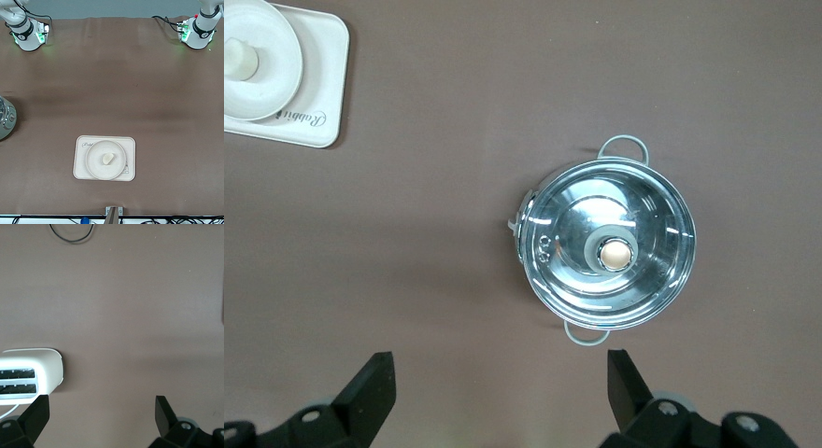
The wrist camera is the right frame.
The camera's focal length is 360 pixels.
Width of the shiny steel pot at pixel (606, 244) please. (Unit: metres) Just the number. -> 0.244
